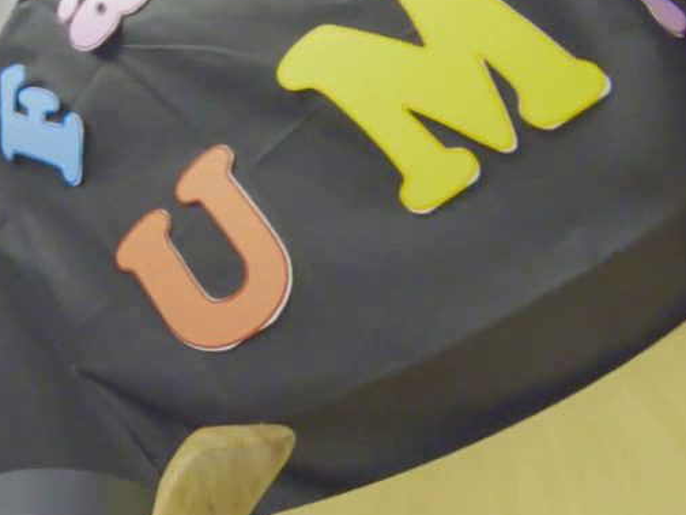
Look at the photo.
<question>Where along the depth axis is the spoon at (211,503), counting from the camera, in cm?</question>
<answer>8.3 cm</answer>
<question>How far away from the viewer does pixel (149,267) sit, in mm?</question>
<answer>759 mm</answer>
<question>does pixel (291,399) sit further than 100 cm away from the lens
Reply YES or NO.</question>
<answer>NO</answer>
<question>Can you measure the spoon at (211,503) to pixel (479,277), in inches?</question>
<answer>21.8 in</answer>
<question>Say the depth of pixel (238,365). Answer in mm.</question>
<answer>737 mm</answer>
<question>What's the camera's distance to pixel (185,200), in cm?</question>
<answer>70.9 cm</answer>
